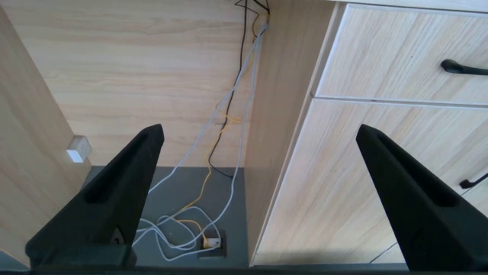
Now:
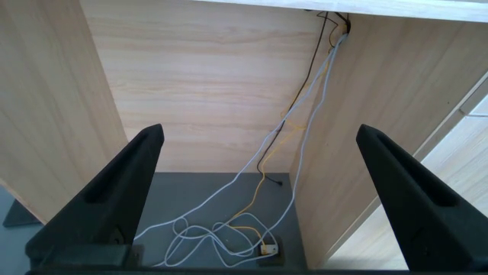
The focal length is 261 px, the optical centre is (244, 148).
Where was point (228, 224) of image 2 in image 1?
[174, 217]
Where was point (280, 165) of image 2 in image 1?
[233, 159]
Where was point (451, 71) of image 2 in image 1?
[307, 53]
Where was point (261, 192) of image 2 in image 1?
[212, 186]
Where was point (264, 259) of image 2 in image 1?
[206, 252]
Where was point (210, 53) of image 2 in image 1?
[138, 43]
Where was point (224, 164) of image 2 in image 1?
[176, 158]
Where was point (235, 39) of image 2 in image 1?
[160, 29]
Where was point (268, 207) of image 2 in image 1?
[216, 201]
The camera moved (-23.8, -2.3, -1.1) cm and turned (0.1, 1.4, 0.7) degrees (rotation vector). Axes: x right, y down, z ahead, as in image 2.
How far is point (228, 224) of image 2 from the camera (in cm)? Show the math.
In image 1: (174, 217)
Lens distortion: small
Without the rotation = (174, 217) rotated by (-0.1, -1.4, -0.7) degrees = (168, 219)
Parallax in x = 168 - 228 = -60 px
Pixels from centre = 168 - 244 = -76 px
Depth = (focal length * move right - pixels from centre * move ahead) / parallax = (261 * (-23.8) - (-76) * (-1.1)) / (-60) = (-6211.8 - 83.6) / (-60) = -6295.4 / (-60) = 104.9 cm
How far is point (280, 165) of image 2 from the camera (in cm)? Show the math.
In image 1: (233, 159)
Lens distortion: small
Without the rotation = (233, 159) rotated by (-0.1, -1.4, -0.7) degrees = (227, 160)
Parallax in x = 227 - 280 = -53 px
Pixels from centre = 227 - 244 = -17 px
Depth = (focal length * move right - pixels from centre * move ahead) / parallax = (261 * (-23.8) - (-17) * (-1.1)) / (-53) = (-6211.8 - 18.7) / (-53) = -6230.5 / (-53) = 117.6 cm
